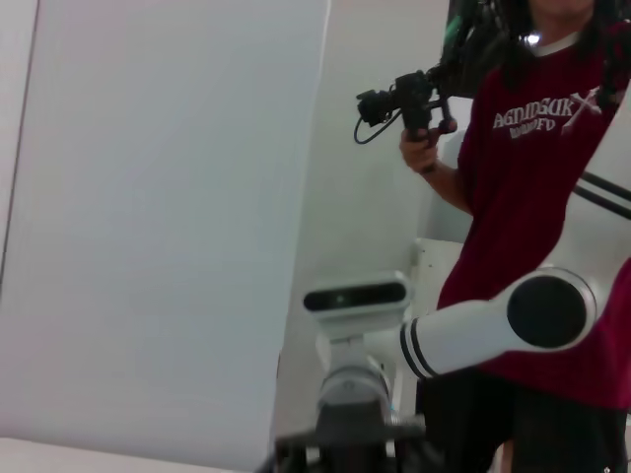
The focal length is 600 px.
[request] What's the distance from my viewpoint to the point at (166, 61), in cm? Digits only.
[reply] 83.0
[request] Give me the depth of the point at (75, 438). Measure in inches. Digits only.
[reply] 32.1
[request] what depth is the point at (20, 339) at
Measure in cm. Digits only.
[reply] 80.5
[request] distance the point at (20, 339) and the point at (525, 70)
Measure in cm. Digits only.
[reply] 89.1
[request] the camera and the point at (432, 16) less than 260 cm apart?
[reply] Yep.
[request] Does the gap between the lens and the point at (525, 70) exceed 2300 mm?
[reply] Nope.
